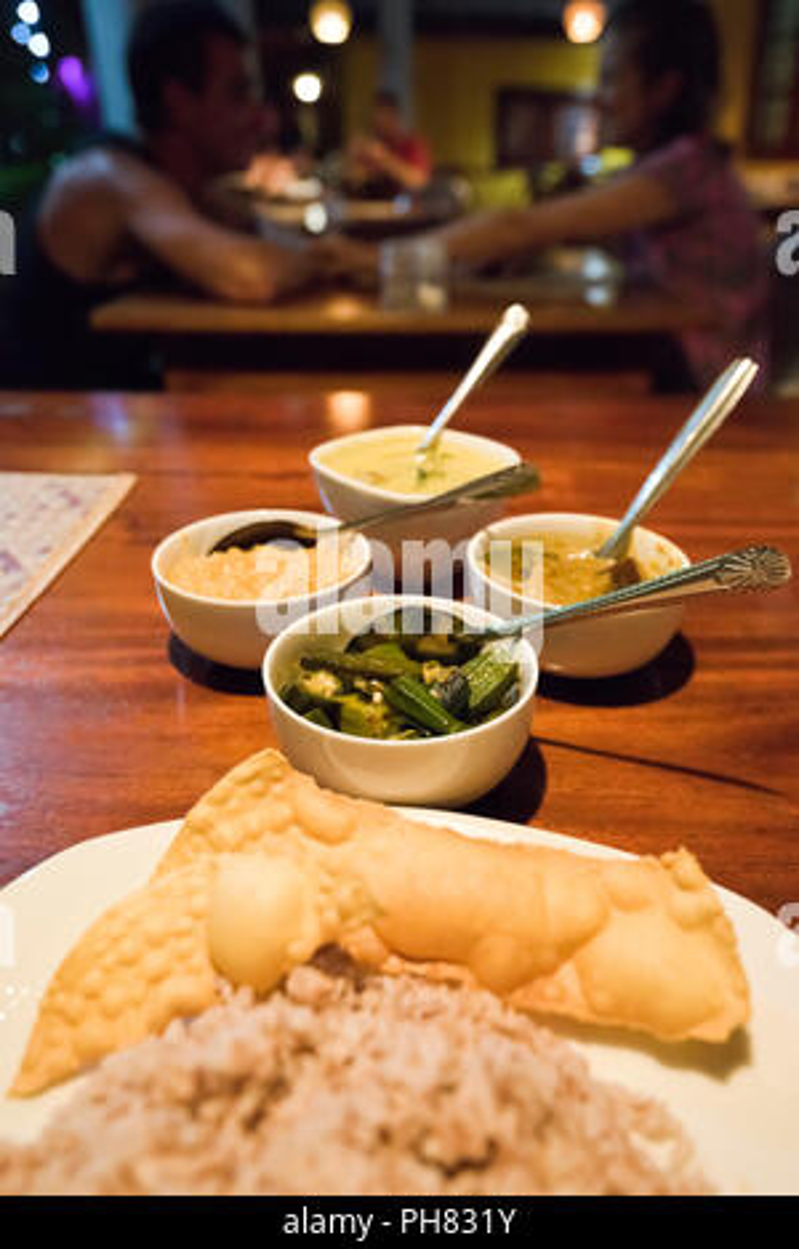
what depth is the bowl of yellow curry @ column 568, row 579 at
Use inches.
20 in
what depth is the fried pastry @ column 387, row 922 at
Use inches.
13 in
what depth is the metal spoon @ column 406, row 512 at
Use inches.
22 in
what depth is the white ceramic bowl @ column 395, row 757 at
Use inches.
16 in
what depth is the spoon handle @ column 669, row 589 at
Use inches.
17 in
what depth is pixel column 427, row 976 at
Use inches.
14 in
